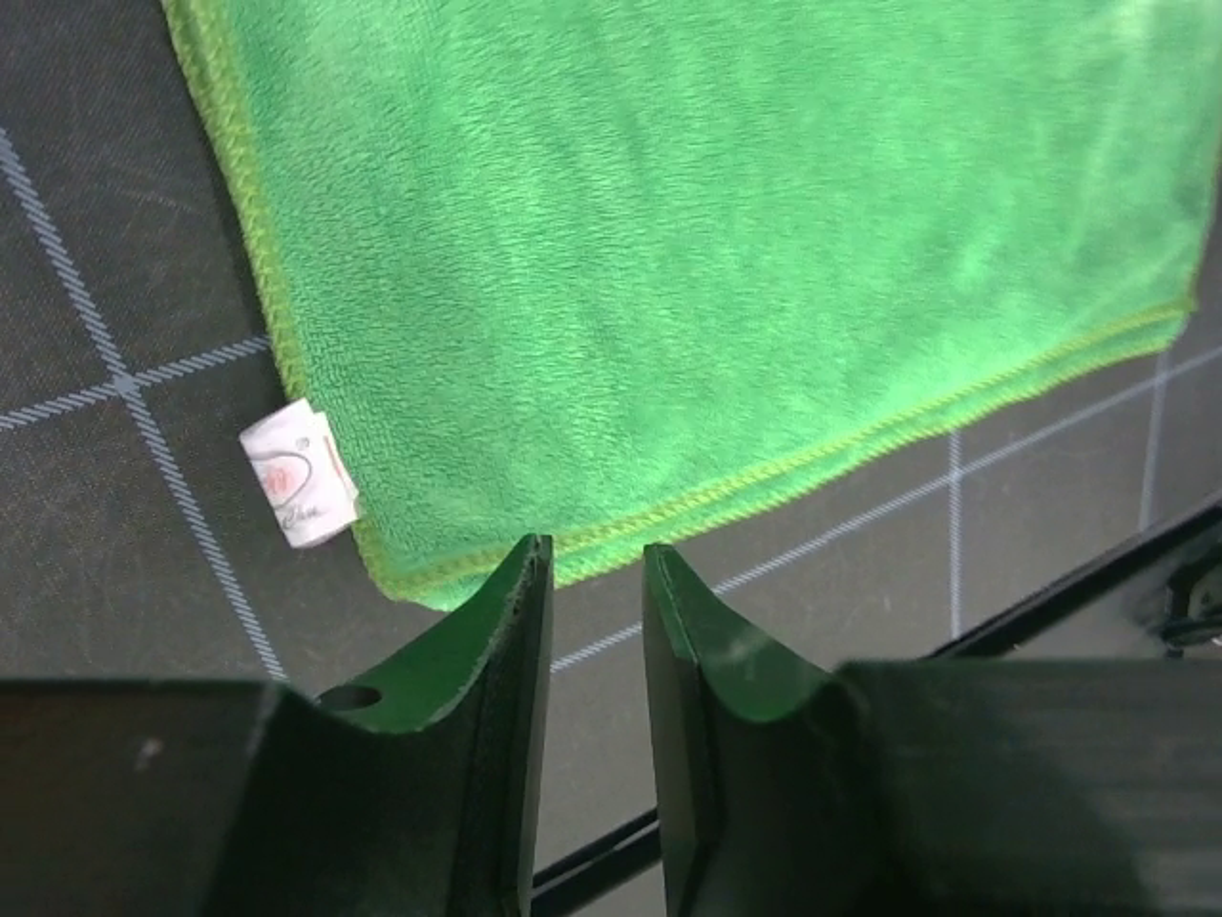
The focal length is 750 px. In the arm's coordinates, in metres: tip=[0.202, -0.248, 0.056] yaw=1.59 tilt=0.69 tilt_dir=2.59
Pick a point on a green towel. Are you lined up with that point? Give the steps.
Green towel: at (617, 268)
Spot straight below the gripper: (525, 485)
Error right in the picture ≈ 0.025 m
Error up in the picture ≈ 0.052 m
Picture right, in the arm's axes = (cos(yaw), sin(yaw)) = (cos(1.59), sin(1.59)) = (-0.019, 1.000)
Picture up, in the arm's axes = (-sin(yaw), cos(yaw)) = (-1.000, -0.019)
Move = error right × picture right + error up × picture up = 0.025 × (-0.019, 1.000) + 0.052 × (-1.000, -0.019) = (-0.052, 0.024) m
New position = tip + move = (0.202, -0.248) + (-0.052, 0.024) = (0.150, -0.224) m
Length of the move = √((-0.052)² + 0.024²) = 0.057 m
Lined up (within 0.02 m)? 0.057 ≥ 0.02, so no
